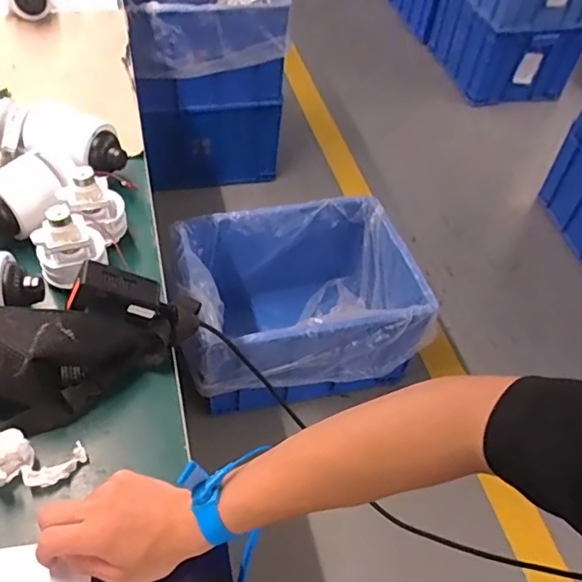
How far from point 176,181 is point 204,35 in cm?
44.6

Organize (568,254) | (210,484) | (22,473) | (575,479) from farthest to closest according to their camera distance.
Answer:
(568,254) > (22,473) > (210,484) > (575,479)

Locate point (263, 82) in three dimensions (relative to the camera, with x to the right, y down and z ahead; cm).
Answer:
(-8.9, -59.4, 168.0)

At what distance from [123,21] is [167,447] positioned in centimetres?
80.1

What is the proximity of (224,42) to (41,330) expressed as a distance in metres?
1.261

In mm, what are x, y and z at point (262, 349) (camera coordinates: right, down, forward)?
(-65, 129, 1190)

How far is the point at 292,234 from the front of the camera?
148.8cm

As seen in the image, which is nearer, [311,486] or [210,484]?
[311,486]

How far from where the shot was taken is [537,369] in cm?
158.2

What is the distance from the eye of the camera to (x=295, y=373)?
4.196 feet

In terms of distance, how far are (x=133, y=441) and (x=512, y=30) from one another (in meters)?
1.978

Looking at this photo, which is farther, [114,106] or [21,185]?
[114,106]

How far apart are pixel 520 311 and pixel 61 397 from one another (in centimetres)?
148.7

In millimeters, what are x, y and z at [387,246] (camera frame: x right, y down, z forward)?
(234, -104, 1421)

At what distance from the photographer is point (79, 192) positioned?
61.1 centimetres

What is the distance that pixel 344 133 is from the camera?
7.418 feet

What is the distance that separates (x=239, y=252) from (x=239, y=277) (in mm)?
79

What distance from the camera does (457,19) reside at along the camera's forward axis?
86.49 inches

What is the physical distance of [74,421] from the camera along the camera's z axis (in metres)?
0.496

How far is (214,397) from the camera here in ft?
4.253

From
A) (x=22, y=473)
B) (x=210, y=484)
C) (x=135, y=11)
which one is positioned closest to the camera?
(x=210, y=484)

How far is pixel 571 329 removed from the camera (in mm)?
1604

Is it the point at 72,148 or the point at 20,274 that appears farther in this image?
the point at 72,148
